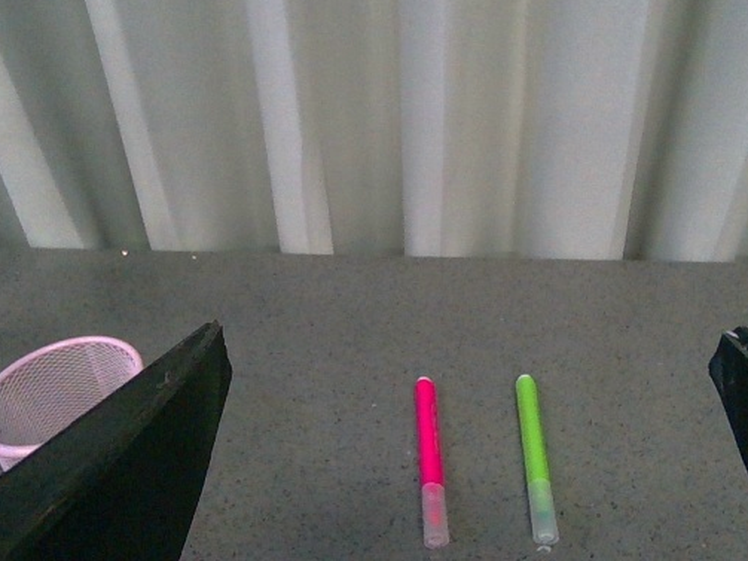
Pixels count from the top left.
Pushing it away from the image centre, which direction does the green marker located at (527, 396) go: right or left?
right
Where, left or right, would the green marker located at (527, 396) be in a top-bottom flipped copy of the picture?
right
